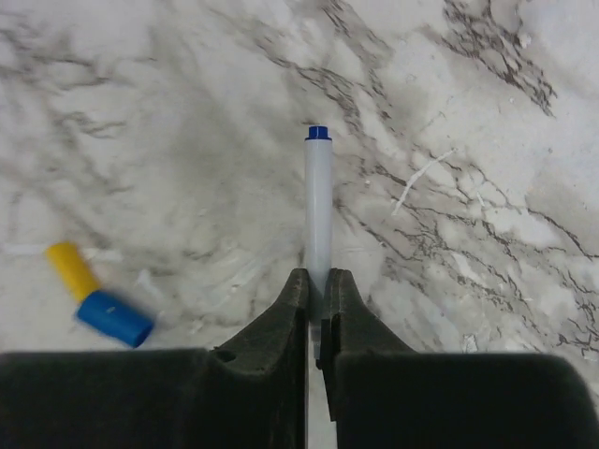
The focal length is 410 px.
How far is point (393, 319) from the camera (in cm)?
19.2
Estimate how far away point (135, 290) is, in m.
0.198
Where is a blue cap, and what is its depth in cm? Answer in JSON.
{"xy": [106, 313], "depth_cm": 18.4}
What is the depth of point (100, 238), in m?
0.199
